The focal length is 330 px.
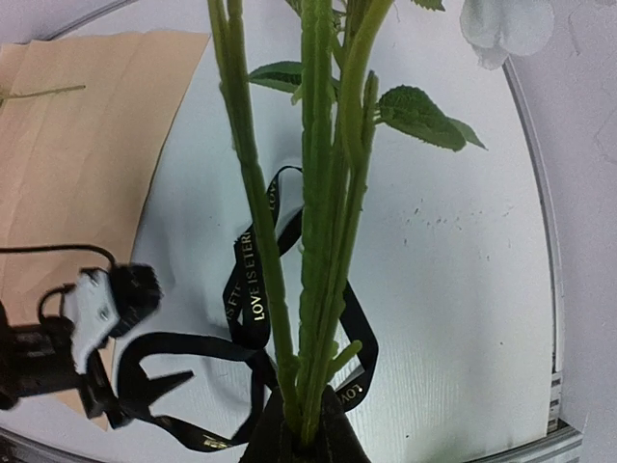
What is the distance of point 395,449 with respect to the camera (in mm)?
305

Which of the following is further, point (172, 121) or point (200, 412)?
point (172, 121)

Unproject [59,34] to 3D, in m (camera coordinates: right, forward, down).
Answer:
(-0.451, 0.426, -0.368)

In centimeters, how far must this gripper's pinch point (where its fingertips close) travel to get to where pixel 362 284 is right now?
24.1

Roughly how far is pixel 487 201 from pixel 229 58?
33.6 cm

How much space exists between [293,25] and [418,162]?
23.3 cm

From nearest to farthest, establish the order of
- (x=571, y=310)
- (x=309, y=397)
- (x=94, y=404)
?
(x=309, y=397)
(x=94, y=404)
(x=571, y=310)

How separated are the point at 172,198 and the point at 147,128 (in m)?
0.103

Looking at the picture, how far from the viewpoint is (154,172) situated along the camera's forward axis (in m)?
0.364

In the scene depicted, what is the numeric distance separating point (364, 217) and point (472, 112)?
18.1cm

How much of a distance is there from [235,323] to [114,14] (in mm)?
521

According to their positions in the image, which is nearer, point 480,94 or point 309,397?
point 309,397

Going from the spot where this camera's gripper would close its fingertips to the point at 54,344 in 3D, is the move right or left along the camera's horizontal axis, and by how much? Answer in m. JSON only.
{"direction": "left", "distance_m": 0.183}

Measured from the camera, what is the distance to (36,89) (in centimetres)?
41.3

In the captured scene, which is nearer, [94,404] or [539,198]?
[94,404]

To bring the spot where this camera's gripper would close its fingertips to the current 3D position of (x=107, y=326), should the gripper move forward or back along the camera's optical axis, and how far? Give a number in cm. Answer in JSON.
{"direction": "forward", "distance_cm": 8.5}

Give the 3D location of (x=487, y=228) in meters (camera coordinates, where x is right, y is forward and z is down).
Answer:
(0.199, 0.318, -0.004)

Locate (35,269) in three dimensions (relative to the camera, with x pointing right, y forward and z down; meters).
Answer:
(-0.387, 0.374, 0.054)

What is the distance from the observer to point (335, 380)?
0.322m

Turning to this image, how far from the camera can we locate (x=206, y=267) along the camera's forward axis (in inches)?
13.62

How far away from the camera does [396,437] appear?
0.306 m

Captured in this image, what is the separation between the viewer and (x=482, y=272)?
315 mm

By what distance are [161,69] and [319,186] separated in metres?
0.423

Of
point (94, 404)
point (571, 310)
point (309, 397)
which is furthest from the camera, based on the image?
point (571, 310)

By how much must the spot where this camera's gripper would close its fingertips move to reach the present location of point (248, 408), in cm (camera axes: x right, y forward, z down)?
(-6.1, 23.3, 14.2)

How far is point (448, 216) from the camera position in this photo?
1.064ft

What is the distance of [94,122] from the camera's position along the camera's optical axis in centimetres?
38.4
